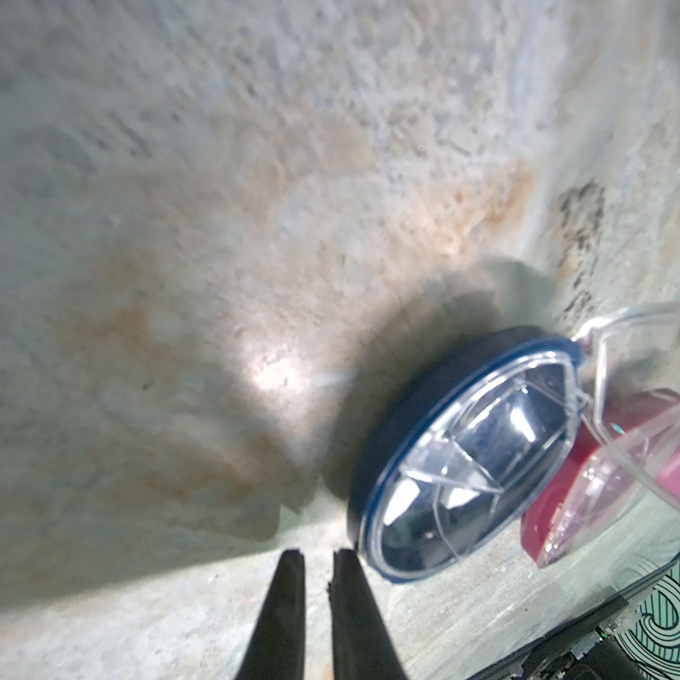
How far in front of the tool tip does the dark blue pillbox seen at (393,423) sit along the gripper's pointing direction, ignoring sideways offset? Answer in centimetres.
~1.0 centimetres
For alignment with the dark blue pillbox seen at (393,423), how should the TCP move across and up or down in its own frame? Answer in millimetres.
18 millimetres to the right, then 32 millimetres up
